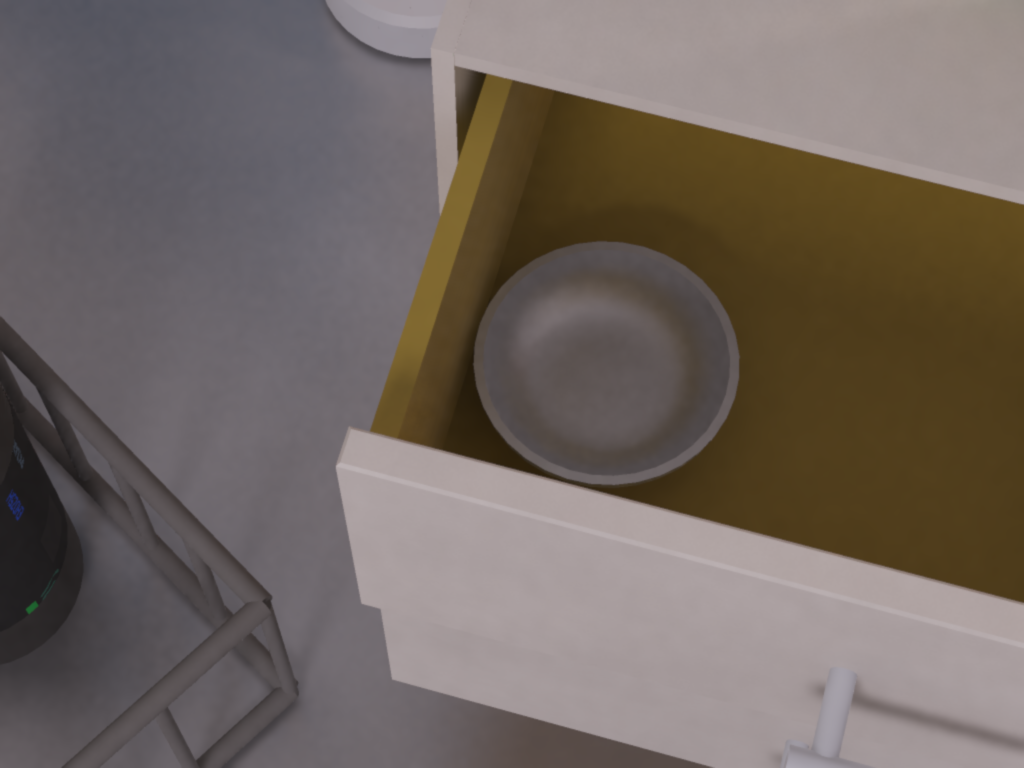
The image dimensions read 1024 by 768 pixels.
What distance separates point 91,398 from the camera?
3.392 ft

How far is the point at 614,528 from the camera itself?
1.944 feet

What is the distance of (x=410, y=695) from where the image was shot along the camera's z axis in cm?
97.9

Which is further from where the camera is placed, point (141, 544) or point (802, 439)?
point (141, 544)

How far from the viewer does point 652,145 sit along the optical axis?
775 mm

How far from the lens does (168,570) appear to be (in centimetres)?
99.1

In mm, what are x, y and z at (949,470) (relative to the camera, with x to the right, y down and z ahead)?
(141, 28, 728)

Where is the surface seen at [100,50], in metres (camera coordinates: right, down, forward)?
(-0.202, -0.164, 1.107)

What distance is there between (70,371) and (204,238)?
0.090 meters

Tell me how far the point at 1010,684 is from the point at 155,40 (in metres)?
0.639

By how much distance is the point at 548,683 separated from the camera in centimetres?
78.4

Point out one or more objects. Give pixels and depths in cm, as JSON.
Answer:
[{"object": "bowl", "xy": [606, 364], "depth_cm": 73.8}]

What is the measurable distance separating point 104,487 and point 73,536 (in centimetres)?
3.2

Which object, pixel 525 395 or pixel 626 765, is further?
pixel 626 765

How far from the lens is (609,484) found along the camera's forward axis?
0.701m

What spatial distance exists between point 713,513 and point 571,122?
0.492 feet

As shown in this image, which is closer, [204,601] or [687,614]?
[687,614]

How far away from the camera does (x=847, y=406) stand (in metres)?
0.737
